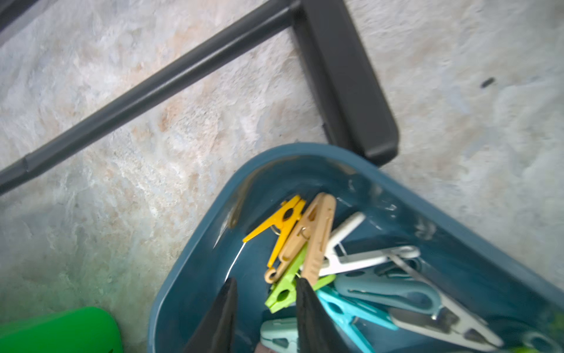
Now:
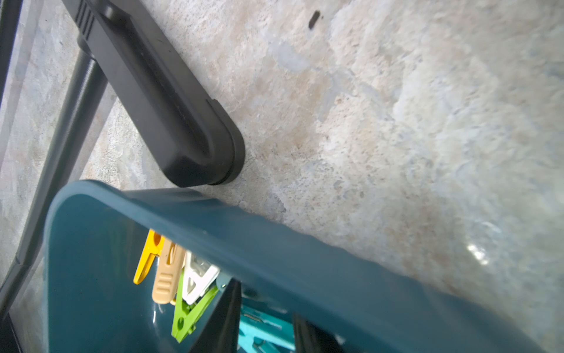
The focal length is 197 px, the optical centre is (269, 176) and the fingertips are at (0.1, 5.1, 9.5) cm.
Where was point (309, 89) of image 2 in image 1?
[465, 130]
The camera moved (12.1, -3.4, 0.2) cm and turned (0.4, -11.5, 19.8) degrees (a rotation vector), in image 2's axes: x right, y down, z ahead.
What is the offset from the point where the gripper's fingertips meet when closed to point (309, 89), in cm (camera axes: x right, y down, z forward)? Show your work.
Match in image 1: (465, 130)
Lens distortion: small
With the camera's turn undone = (465, 130) rotated by (-0.4, 11.5, -19.8) degrees = (525, 32)
Parallax in x = 525 - 309 = 216 px
Pixels from centre = 525 - 269 = 256 px
Depth = (focal length · move right - pixels from centre · move ahead) / parallax = (197 · 12.1 - 256 · 0.2) / 216 = (2383.7 - 51.2) / 216 = 2332.5 / 216 = 10.8 cm
Right of the camera ≈ 2.2 cm
Down from the camera ≈ -4.5 cm
Offset = (right, down, depth) - fingertips = (2.2, -4.5, 10.8) - (0.1, 5.1, 9.5) = (2.1, -9.6, 1.3) cm
Is that point where the fingertips would close? no
